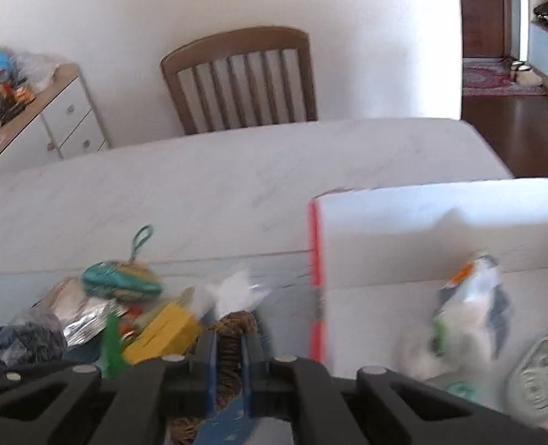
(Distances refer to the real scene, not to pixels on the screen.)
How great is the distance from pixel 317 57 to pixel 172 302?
1.075 m

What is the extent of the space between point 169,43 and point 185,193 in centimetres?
87.3

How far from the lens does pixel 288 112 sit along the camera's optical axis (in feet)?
4.258

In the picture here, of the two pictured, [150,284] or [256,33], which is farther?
[256,33]

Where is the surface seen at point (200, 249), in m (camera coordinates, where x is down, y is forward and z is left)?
(0.032, 0.471, 0.086)

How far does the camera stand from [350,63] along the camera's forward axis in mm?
1259

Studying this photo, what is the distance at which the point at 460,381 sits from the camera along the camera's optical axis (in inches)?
10.84

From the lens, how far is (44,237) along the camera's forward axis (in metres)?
0.551

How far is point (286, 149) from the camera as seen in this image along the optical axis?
608 mm

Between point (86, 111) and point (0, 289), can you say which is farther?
point (86, 111)

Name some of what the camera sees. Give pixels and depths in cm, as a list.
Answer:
- counter (239, 177): 57.2 cm

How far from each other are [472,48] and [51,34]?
2801mm

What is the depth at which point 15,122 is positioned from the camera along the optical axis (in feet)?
3.201

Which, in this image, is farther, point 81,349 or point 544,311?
point 81,349

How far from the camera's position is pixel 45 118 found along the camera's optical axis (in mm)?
1048

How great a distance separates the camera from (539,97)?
88.05 inches

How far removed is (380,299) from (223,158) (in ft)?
1.138

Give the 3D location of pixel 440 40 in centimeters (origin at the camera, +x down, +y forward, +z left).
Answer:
(-60.5, 118.4, -56.3)
